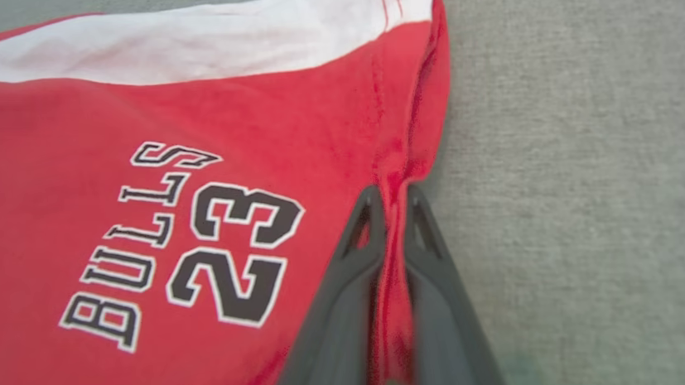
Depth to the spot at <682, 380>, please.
approximately 0.08 m
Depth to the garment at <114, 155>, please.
approximately 0.16 m
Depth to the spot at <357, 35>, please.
approximately 0.15 m
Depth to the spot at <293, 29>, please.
approximately 0.16 m
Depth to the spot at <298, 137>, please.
approximately 0.14 m
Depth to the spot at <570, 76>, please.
approximately 0.12 m
